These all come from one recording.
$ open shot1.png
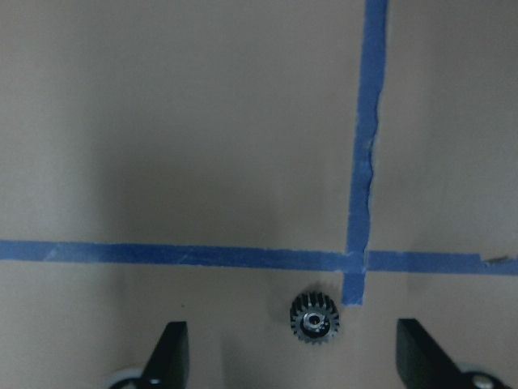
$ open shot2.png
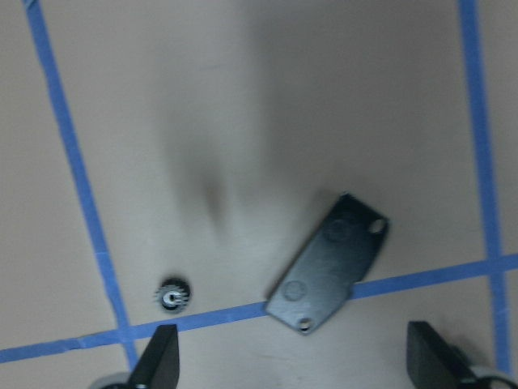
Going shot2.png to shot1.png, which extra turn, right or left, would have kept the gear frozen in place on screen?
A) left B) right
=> B)
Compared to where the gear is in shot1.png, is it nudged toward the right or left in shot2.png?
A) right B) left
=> B)
